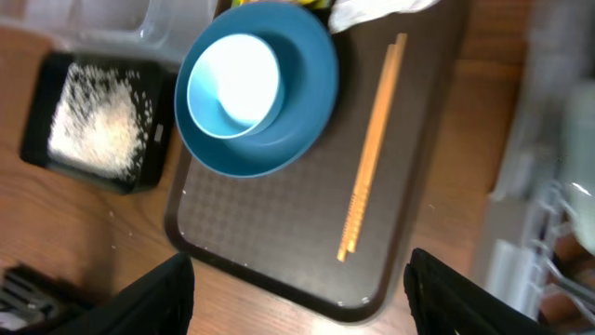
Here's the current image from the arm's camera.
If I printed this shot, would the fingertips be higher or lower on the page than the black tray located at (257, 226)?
The fingertips are lower in the shot.
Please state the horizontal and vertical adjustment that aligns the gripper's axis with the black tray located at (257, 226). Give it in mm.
It's 47 mm left and 149 mm down in the gripper's frame.
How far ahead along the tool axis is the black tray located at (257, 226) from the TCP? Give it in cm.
Approx. 23.2 cm.
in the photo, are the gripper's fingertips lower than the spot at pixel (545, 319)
No.
